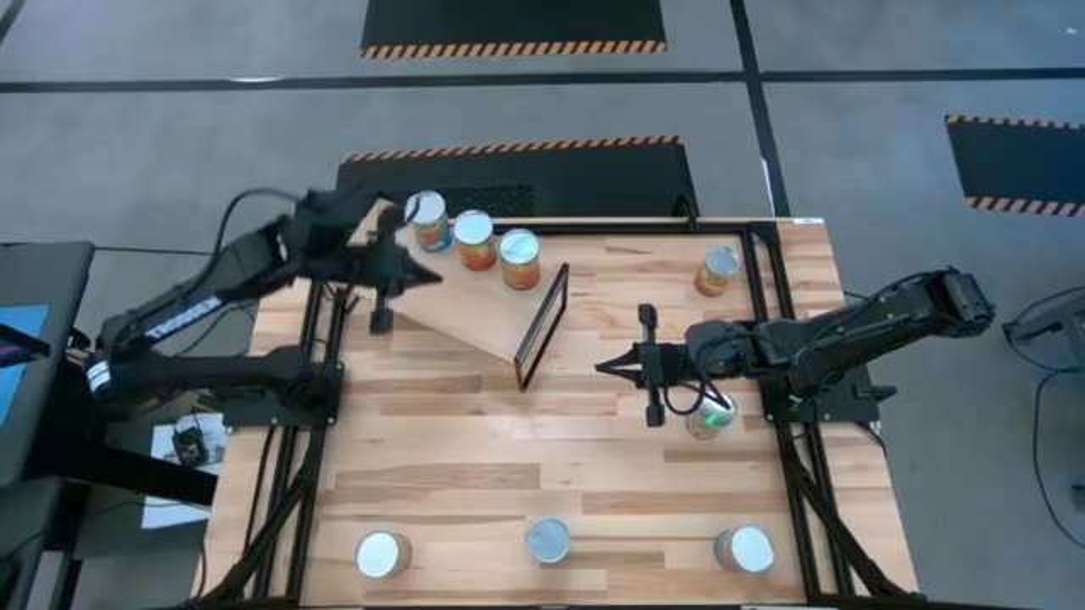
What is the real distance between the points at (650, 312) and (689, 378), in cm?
11.1
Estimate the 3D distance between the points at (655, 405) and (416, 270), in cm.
39.8
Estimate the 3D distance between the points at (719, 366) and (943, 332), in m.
0.289
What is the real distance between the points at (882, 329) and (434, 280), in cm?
61.9
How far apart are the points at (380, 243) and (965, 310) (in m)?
0.762
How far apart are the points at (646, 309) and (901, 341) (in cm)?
36.3
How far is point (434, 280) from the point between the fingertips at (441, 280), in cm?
1.6
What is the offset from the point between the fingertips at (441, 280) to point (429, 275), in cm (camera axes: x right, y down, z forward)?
-1.4, -0.7, -1.9
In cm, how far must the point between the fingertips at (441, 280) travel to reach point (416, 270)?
4.7
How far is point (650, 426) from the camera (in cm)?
77.3
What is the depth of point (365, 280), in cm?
73.4
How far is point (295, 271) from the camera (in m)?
0.677
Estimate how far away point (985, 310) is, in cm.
68.5
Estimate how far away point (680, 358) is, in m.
0.777
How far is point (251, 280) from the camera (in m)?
0.656
